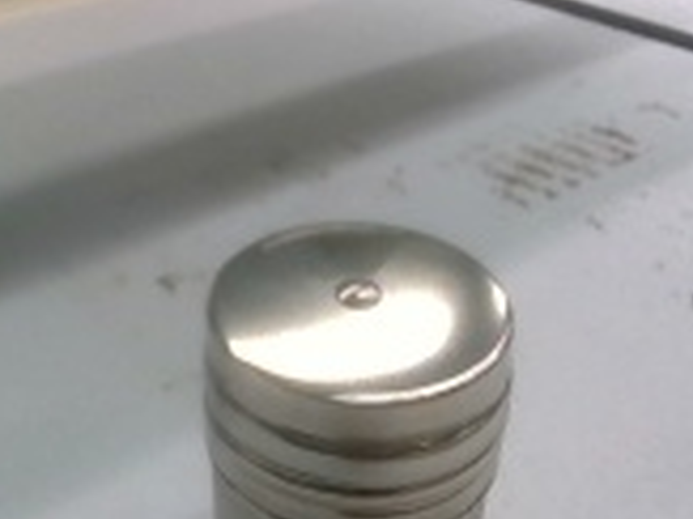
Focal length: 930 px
* **depth reading for the surface at (104,138):** 328 mm
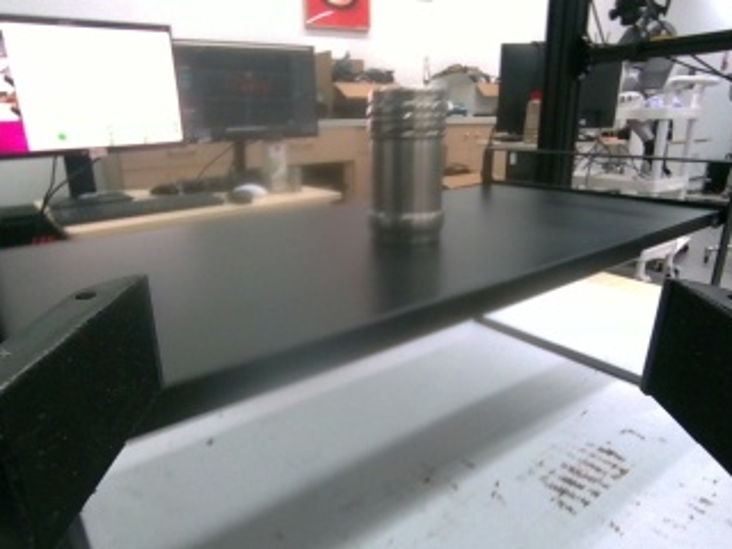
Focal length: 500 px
* **depth reading for the surface at (101,145):** 1448 mm
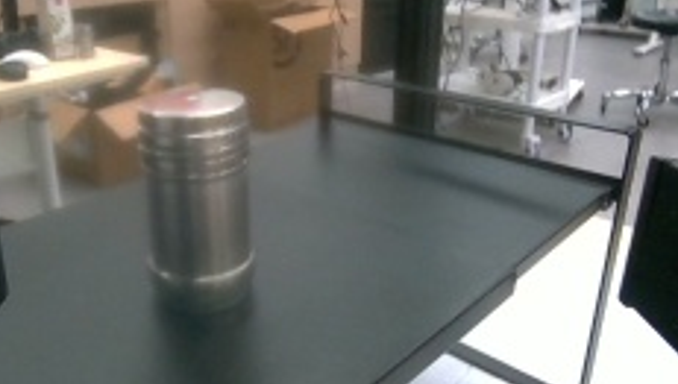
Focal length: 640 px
* **depth reading for the surface at (253,68):** 2791 mm
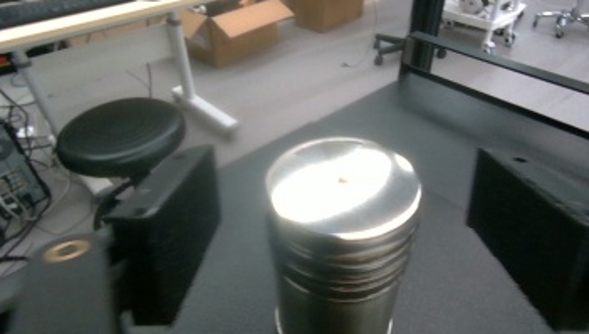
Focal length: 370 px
* **depth reading for the surface at (378,4):** 3096 mm
